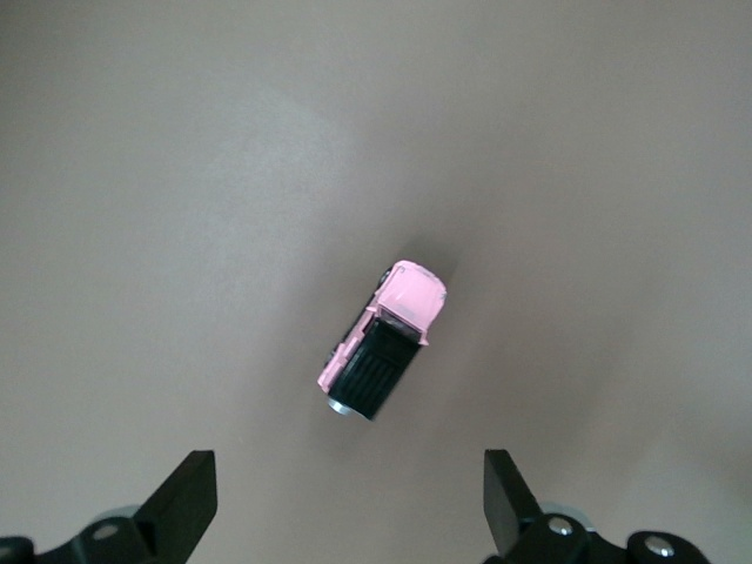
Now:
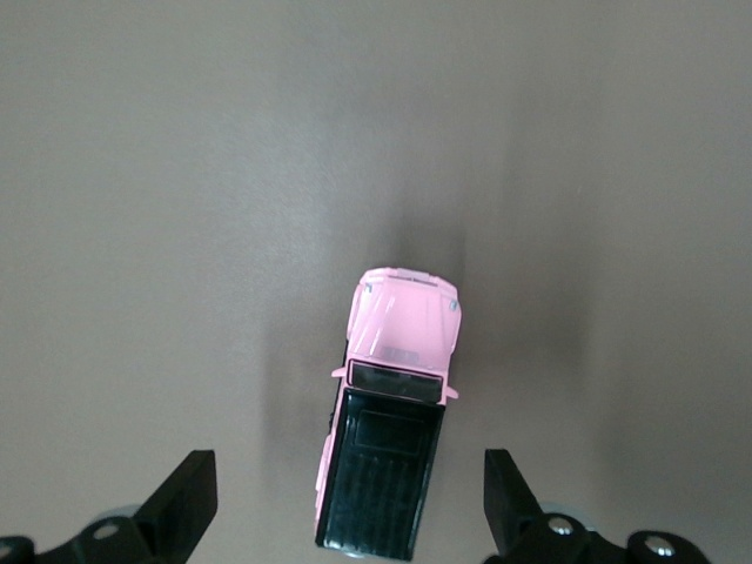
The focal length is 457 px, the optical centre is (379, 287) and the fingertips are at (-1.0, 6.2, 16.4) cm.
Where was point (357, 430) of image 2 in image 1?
[374, 341]
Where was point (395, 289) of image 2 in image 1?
[415, 276]
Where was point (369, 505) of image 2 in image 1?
[364, 383]
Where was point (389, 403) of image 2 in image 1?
[394, 333]
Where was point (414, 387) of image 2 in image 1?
[408, 331]
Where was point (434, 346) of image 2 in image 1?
[424, 314]
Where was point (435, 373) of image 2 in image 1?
[420, 328]
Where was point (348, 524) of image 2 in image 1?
[348, 389]
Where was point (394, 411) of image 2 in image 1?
[396, 338]
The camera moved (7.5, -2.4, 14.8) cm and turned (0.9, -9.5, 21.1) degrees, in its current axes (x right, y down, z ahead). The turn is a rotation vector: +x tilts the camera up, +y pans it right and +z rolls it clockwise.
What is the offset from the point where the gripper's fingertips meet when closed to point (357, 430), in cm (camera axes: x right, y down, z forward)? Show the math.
In image 1: (374, 341)
Lens distortion: small
Without the rotation = (374, 341) rotated by (-0.9, 9.5, -21.1) degrees = (470, 333)
Disparity in x = 470 − 357 = 113 px
Pixels from centre = 470 − 379 = 91 px
Depth = (focal length × move right − pixels from centre × move ahead) ÷ disparity = (457 × 7.5 − 91 × 14.8) ÷ 113 = (3427.5 − 1346.8) ÷ 113 = 2080.7 ÷ 113 = 18.4 cm
Right of the camera = (x − centre x) × depth ÷ focal length = (357 − 379) × 18.4 ÷ 457 = -0.9 cm
Down from the camera = (y − centre y) × depth ÷ focal length = (430 − 287) × 18.4 ÷ 457 = 5.8 cm
From the fingertips = (right, down, depth) − fingertips = (-0.9, 5.8, 18.4) − (-1.0, 6.2, 16.4) = (0.1, -0.4, 2.0) cm
Between the fingers? no
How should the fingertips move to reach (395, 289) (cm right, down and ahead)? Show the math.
In image 1: (415, 276)
Lens distortion: small
Without the rotation = (415, 276) rotated by (-0.9, 9.5, -21.1) degrees = (486, 256)
Disparity in x = 486 − 395 = 91 px
Pixels from centre = 486 − 379 = 107 px
Depth = (focal length × move right − pixels from centre × move ahead) ÷ disparity = (457 × 7.5 − 107 × 14.8) ÷ 91 = (3427.5 − 1583.6) ÷ 91 = 1843.9 ÷ 91 = 20.3 cm
Right of the camera = (x − centre x) × depth ÷ focal length = (395 − 379) × 20.3 ÷ 457 = 0.7 cm
Down from the camera = (y − centre y) × depth ÷ focal length = (289 − 287) × 20.3 ÷ 457 = 0.1 cm
From the fingertips = (right, down, depth) − fingertips = (0.7, 0.1, 20.3) − (-1.0, 6.2, 16.4) = (1.7, -6.1, 3.9) cm
Between the fingers? no
